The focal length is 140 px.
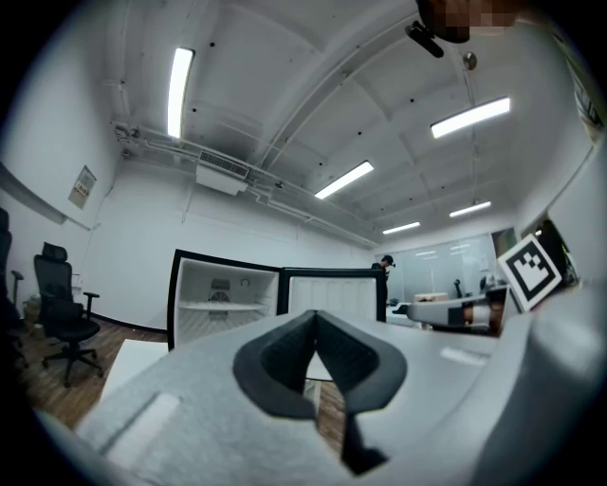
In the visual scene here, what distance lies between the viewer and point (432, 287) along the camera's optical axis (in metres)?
3.577

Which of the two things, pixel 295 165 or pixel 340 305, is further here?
pixel 295 165

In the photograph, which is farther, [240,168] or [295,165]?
[295,165]

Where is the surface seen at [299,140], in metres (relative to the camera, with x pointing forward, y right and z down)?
(2.308, -0.147, -1.886)

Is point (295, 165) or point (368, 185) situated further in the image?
point (368, 185)

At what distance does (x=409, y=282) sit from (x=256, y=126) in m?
5.870

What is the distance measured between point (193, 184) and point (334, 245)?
4.054 m

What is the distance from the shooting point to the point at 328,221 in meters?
3.993

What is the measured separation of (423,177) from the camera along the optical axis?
286.9cm

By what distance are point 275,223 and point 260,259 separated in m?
0.955

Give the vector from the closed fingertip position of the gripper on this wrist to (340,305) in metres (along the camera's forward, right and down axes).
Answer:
(0.405, 0.121, 0.188)

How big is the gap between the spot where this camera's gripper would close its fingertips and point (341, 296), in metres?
0.460

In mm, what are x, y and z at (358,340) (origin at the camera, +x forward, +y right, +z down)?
(65, 28, 52)

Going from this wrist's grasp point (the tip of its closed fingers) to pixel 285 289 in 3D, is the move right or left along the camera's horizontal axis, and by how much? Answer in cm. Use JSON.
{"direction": "left", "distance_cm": 9.8}

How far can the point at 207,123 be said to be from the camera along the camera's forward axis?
1692 mm

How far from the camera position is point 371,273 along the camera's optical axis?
20.38 inches

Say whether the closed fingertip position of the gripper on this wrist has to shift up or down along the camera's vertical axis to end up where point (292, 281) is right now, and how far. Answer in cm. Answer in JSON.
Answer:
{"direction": "down", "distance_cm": 10.6}

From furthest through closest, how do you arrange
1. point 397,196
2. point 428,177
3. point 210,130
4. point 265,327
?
point 397,196 > point 428,177 > point 210,130 > point 265,327

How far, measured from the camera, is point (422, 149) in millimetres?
2170

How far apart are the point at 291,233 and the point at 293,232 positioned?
0.064 m

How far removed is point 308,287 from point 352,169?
2096mm

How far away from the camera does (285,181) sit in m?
2.589

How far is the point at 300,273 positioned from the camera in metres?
0.569

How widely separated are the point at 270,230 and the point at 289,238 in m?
0.536

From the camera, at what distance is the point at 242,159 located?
2542 mm

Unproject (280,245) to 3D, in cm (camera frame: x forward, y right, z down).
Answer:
(336.3, -64.1, 7.5)

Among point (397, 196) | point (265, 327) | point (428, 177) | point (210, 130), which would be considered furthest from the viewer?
point (397, 196)
